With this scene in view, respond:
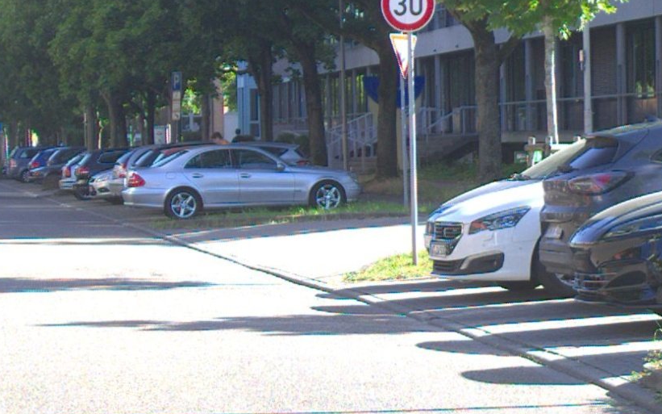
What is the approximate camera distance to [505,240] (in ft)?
79.2

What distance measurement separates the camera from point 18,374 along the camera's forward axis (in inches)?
675

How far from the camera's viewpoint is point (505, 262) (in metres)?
24.3

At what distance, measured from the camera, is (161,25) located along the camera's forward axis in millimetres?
75052

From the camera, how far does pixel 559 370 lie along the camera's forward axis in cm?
1789

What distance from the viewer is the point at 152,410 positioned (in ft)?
49.0

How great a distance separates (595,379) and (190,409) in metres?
3.14

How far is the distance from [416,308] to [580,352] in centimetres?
601

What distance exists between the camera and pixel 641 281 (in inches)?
769

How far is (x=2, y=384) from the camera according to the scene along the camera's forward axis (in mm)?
16462

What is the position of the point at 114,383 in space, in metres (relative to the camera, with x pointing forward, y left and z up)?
(16.51, 1.29, -1.04)

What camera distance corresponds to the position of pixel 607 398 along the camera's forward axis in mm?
15929

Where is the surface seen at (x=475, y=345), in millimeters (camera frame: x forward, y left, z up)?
(20280, -1062, -1003)

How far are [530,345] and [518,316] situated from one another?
3093 millimetres

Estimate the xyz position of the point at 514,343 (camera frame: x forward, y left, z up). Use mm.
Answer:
(20323, -1354, -994)

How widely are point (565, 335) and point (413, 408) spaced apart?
17.3 feet
